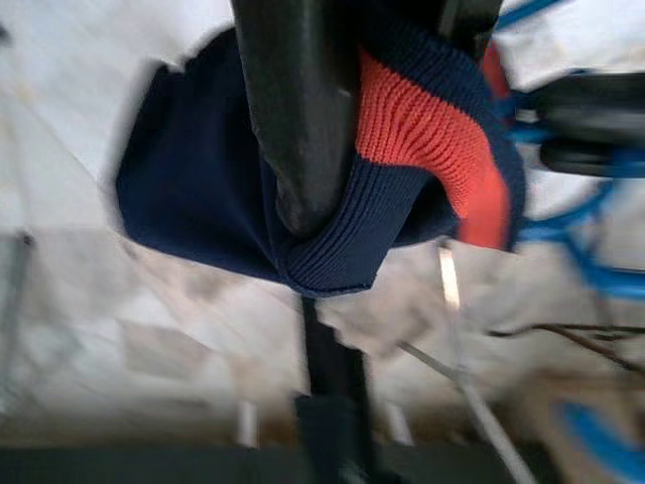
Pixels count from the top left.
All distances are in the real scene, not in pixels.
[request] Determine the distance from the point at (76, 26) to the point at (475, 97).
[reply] 85.1 cm.
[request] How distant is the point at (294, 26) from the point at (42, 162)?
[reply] 96.6 cm.
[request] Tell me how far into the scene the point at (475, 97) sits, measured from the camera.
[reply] 6.0 cm.
